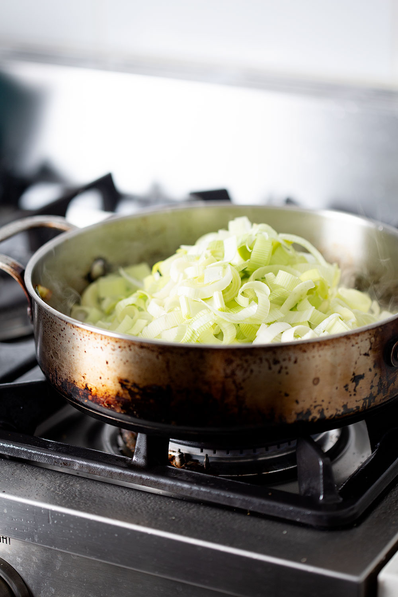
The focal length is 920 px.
Query: what depth is the surface at column 309, row 4 at
[millimeters]
Result: 757 mm
Query: what depth is the pile of sliced leek at
[millimeters]
Result: 604 mm
Query: what depth is the burner cap at
[millimeters]
Result: 593 mm
Query: what depth is the surface at column 340, row 108 at
[millimeters]
Result: 769 mm
